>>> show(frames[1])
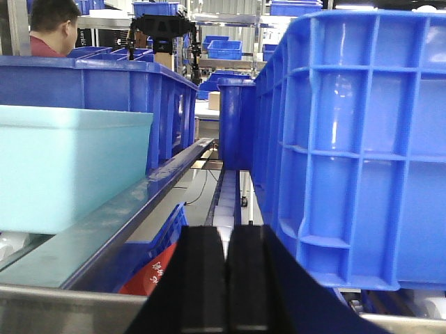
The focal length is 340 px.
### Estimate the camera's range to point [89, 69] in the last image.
Depth: 49.2 centimetres.

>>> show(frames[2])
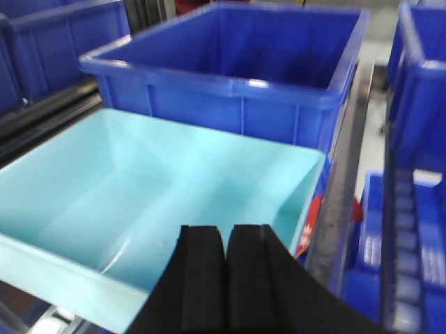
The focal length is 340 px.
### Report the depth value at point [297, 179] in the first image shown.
About 23.7 centimetres.

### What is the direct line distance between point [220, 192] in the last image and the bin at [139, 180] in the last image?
Looks like 12.3 centimetres.

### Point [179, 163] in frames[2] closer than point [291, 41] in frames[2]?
yes

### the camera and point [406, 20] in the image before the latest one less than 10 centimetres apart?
no

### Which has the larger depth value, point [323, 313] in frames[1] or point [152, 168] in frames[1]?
Point [152, 168] in frames[1] is deeper.

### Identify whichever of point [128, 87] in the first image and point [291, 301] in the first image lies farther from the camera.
I'd go with point [128, 87] in the first image.

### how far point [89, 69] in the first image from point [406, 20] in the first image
Roughly 41.6 centimetres in a straight line.

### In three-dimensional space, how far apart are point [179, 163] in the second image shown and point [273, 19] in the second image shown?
About 50.2 centimetres, straight-line.

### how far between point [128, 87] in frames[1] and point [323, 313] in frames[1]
They're about 47.2 centimetres apart.

